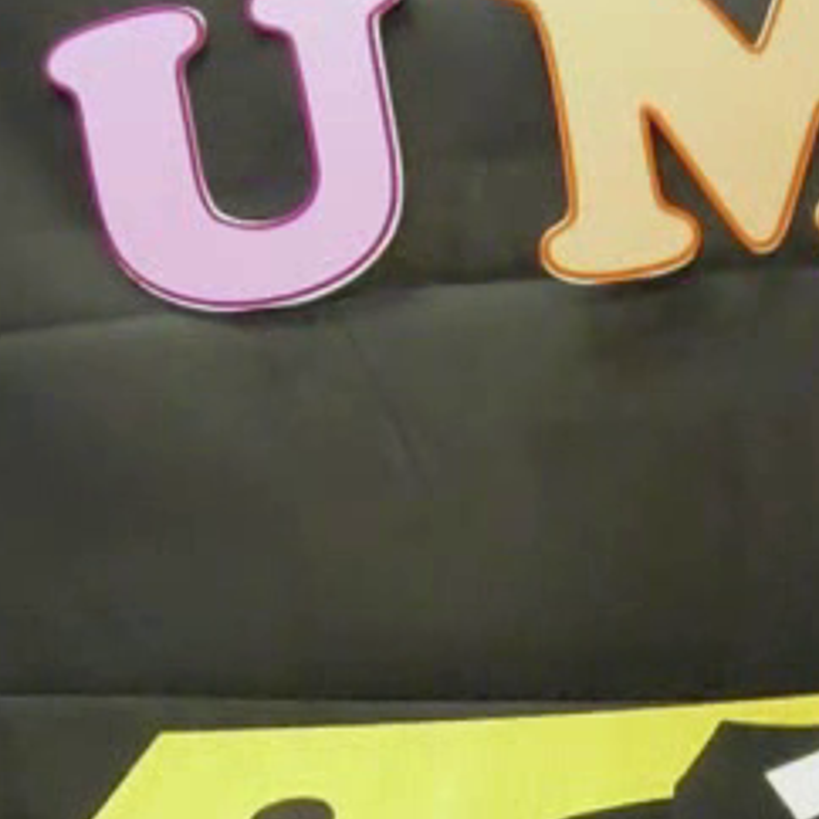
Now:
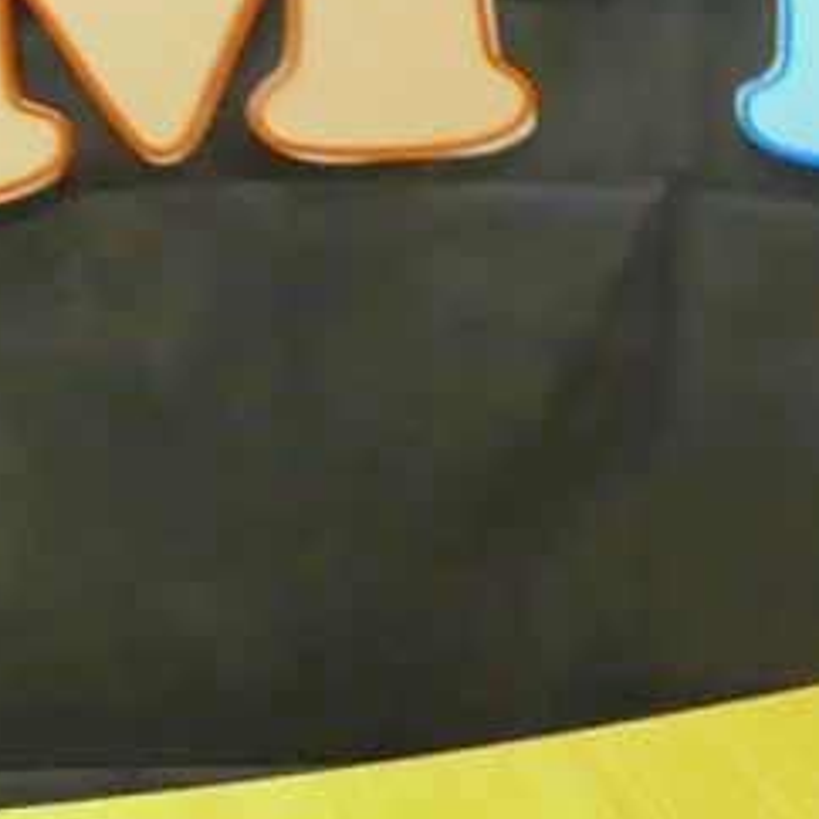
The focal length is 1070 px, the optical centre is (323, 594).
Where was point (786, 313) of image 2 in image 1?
out of view
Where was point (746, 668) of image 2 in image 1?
out of view
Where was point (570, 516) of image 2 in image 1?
out of view
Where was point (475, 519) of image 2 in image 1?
out of view
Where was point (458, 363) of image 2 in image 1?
out of view
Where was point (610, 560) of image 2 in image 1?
out of view
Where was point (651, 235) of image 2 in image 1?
out of view
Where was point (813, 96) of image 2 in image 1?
out of view
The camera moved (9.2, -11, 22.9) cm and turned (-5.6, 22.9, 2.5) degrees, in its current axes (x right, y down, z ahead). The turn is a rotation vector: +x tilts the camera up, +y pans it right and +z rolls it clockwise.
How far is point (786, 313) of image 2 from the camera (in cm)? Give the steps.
Match in image 1: out of view, so can't triangulate
Depth ≈ 51.1 cm
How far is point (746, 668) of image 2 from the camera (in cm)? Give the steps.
Match in image 1: out of view, so can't triangulate
Depth ≈ 59.7 cm
